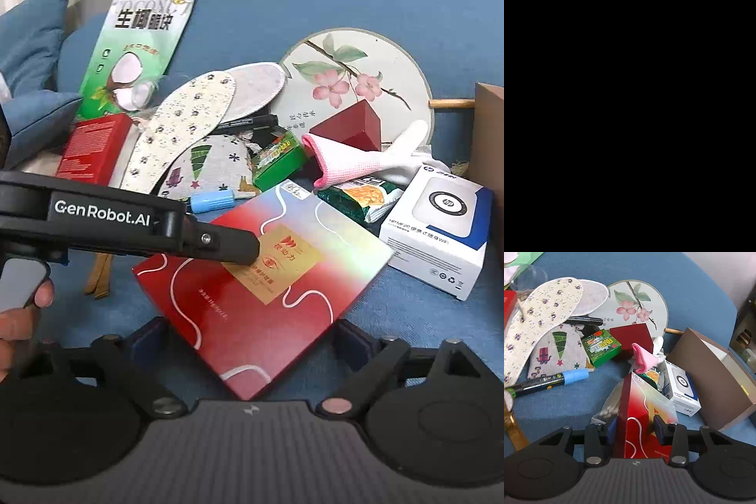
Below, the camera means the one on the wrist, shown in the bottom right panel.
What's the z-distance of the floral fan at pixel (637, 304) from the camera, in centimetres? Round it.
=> 29 centimetres
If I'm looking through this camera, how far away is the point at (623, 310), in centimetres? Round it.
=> 28 centimetres
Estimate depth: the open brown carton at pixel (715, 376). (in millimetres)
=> 262 millimetres
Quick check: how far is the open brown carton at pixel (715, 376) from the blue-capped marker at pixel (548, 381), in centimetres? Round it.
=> 30 centimetres
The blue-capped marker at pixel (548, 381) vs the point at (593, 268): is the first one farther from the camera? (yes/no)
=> no
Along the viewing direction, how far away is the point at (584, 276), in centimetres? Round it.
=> 21 centimetres
